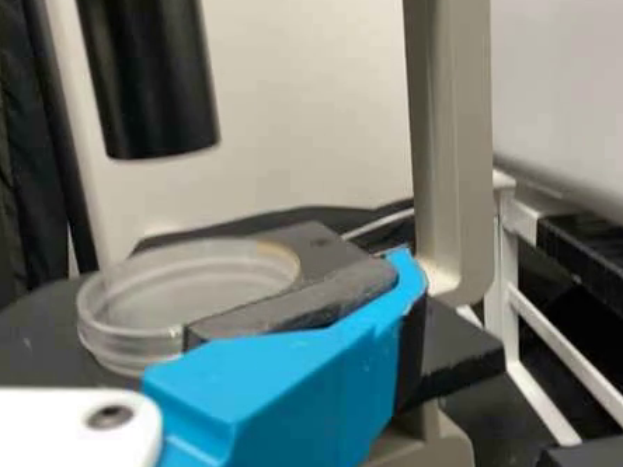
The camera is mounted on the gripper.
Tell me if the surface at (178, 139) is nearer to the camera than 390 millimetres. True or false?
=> true
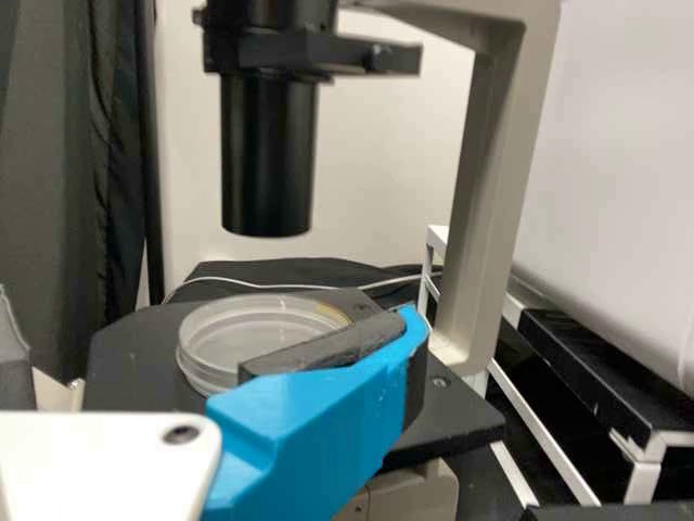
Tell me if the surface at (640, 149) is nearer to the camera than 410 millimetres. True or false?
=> true
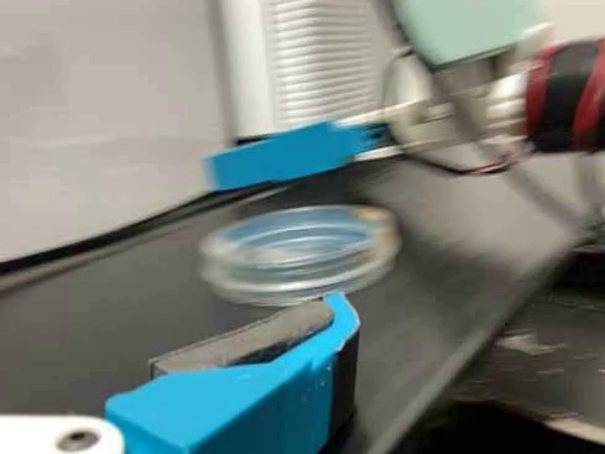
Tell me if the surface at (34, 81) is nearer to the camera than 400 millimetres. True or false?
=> true
